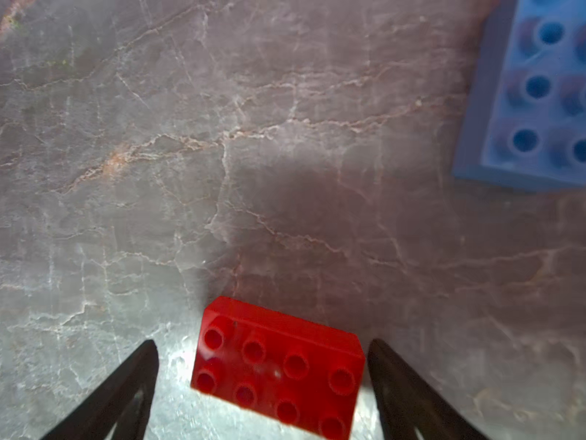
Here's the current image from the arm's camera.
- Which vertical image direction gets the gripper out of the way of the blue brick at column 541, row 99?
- down
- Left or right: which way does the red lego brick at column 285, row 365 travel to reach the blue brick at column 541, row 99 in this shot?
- right
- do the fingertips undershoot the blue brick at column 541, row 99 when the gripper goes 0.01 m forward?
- yes
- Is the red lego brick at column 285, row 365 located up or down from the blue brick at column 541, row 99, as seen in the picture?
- down
